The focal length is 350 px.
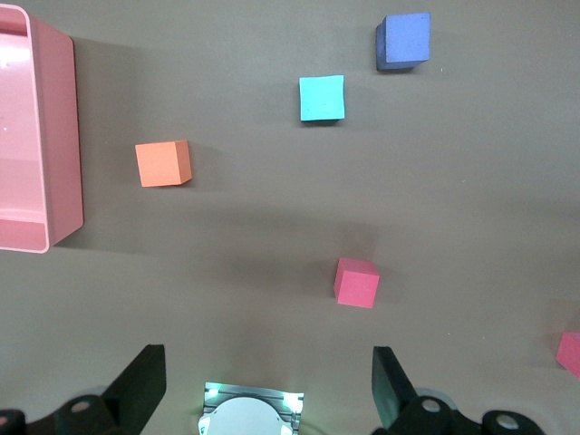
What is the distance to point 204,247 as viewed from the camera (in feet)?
2.002

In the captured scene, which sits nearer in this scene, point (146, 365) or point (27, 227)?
point (146, 365)

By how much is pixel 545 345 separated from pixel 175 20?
0.853 metres

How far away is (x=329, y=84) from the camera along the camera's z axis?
48.5cm

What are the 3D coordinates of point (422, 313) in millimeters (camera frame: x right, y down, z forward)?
(238, 168, 641)

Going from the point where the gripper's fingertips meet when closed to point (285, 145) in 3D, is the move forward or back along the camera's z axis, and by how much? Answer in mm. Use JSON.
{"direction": "forward", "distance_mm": 399}

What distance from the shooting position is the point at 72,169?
0.549m

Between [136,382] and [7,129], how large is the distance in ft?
2.059

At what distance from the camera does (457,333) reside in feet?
2.135

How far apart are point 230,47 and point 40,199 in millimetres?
407

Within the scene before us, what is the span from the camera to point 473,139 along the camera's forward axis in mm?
559

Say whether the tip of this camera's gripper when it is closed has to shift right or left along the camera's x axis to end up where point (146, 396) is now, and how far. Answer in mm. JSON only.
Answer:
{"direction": "left", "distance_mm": 44}

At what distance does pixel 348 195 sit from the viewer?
58.4 centimetres

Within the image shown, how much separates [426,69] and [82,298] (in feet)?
2.311

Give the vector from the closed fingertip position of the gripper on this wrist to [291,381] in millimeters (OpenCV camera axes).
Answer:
(7, 248, 517)

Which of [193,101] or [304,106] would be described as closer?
[304,106]

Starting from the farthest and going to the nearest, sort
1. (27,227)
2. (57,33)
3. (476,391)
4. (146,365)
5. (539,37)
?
(476,391), (27,227), (539,37), (57,33), (146,365)

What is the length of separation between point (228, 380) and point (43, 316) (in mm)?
365

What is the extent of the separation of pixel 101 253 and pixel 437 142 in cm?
60.0

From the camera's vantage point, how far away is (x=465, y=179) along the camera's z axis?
576 millimetres

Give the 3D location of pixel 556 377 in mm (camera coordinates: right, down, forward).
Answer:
(511, 302, 675)

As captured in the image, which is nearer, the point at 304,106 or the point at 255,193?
the point at 304,106

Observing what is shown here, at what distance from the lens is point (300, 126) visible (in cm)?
55.6

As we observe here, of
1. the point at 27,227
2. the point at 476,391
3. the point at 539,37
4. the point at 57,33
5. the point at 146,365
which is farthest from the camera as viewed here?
the point at 476,391

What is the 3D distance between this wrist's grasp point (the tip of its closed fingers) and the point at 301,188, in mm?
434

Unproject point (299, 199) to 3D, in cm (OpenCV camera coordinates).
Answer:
(1.1, -3.6, 58.7)

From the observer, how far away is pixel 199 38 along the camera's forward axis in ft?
1.716
